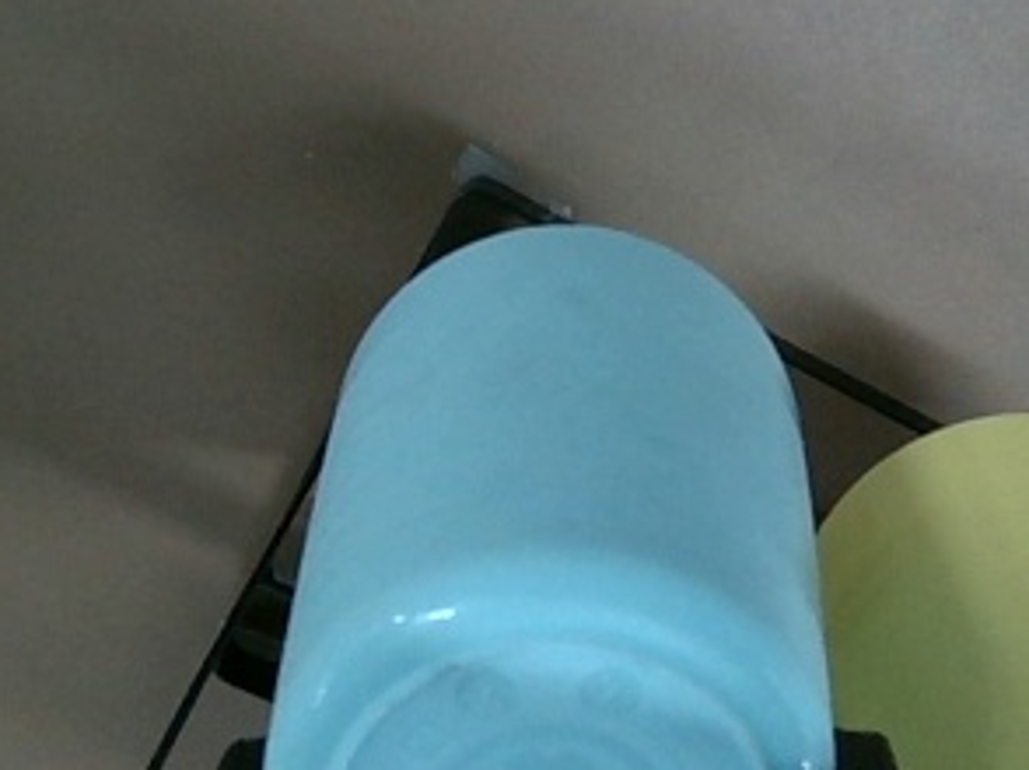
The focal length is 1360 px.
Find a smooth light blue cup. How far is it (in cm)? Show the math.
Position in the image: (547, 761)
Opposite edges: (297, 586), (824, 685)
Apparent size = sqrt((824 - 297)**2 + (685 - 586)**2) = 536 px
True size ~ 5.9 cm
Distance = focal length * true size / apparent size = 1360 * 5.9 / 536 = 15.0 cm
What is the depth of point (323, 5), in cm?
28.4
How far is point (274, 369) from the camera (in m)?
0.305
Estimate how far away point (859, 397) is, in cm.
31.1
